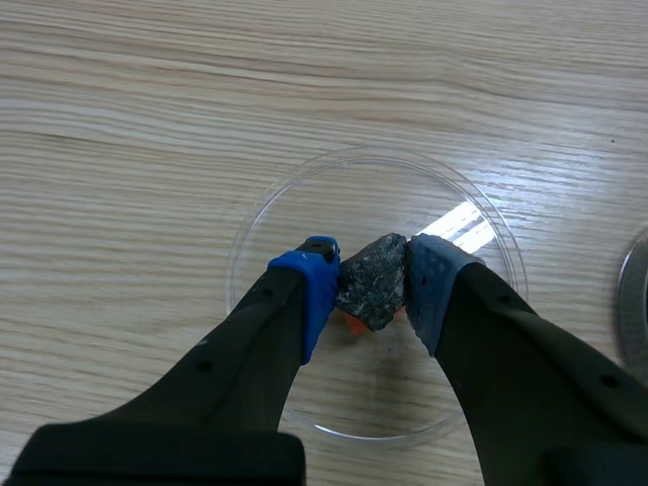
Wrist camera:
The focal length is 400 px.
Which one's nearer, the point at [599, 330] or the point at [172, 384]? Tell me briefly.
That's the point at [172, 384].
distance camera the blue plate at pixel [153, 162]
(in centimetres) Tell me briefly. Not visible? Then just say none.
none
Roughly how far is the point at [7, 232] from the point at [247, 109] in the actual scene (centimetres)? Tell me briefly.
roughly 9.7 centimeters
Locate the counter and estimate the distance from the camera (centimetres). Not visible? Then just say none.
[123, 122], 15.0 centimeters
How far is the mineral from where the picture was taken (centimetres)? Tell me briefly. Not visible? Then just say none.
Roughly 13.6 centimeters from the viewpoint.
